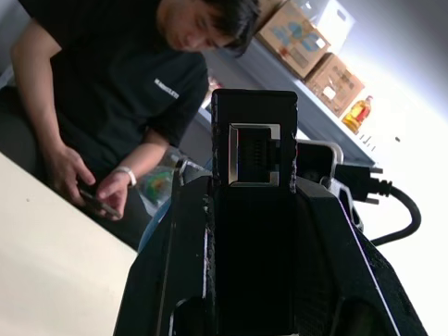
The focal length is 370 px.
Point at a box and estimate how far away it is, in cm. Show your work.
Pixel: (290, 36)
Opposite edges: (272, 17), (318, 61)
Size in pixels = √((318 − 272)² + (61 − 17)²) = 64 px
Actual size ≈ 25.3 cm
Distance = focal length × actual size ÷ size in pixels = 370 × 25.3 ÷ 64 = 146.3 cm
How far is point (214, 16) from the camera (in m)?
0.943
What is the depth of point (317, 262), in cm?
6.9
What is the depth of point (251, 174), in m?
0.087
